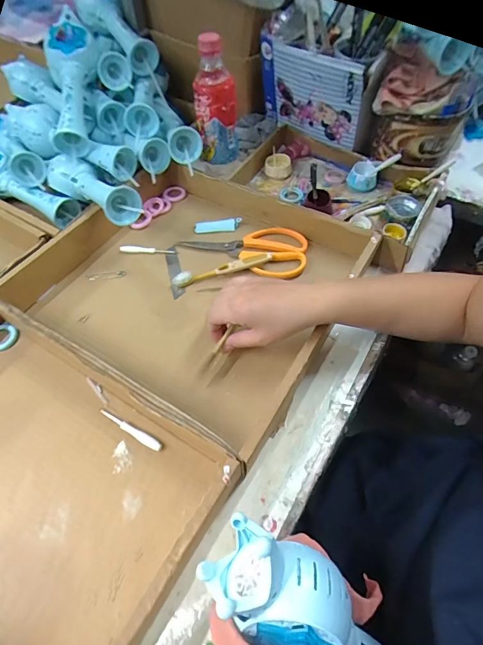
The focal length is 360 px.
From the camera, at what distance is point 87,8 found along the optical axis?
0.610m

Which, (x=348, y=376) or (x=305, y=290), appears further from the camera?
(x=348, y=376)

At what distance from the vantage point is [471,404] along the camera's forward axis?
103.8 centimetres

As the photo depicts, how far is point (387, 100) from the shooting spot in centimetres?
52.6

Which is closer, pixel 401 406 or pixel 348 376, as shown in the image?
pixel 348 376

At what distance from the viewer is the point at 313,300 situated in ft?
1.212

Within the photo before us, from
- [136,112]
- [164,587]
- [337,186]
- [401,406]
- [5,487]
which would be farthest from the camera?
[401,406]

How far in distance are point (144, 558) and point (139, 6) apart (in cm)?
80.5

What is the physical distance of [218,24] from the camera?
0.545 meters

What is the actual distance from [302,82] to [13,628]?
0.721 metres

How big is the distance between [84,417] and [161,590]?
196 mm

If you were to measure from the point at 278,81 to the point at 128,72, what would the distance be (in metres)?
0.240

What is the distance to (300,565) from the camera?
0.795 feet

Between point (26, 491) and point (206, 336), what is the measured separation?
0.240 metres

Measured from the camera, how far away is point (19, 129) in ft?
1.852

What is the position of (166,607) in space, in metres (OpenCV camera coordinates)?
(-0.064, 0.244, 0.312)

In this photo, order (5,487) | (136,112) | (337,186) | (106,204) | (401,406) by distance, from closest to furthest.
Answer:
(5,487)
(106,204)
(136,112)
(337,186)
(401,406)

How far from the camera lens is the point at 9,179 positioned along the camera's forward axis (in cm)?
56.1

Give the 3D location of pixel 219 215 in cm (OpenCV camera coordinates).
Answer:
(-3.5, -17.1, 58.2)

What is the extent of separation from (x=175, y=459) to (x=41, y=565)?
142 millimetres

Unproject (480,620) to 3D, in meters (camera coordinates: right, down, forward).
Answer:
(0.150, 0.187, 0.229)

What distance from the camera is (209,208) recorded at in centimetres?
59.4
